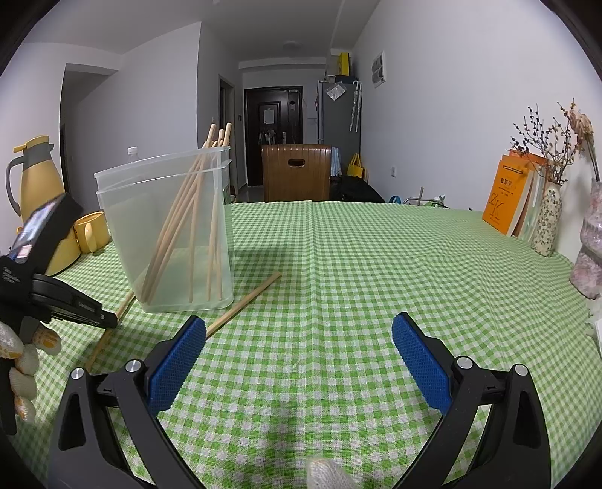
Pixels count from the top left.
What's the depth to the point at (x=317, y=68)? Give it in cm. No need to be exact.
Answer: Approximately 371 cm
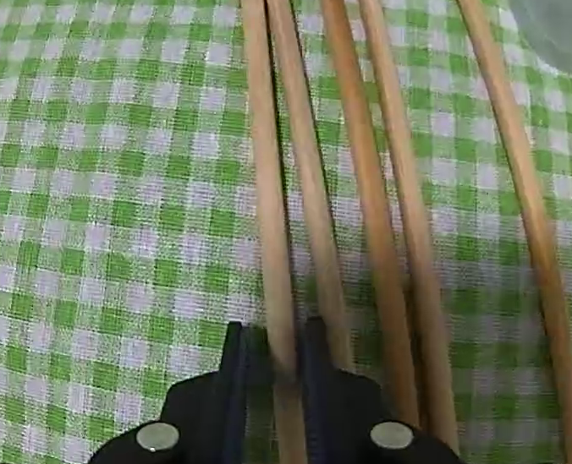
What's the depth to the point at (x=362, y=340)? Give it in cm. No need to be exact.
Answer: Approximately 13 cm
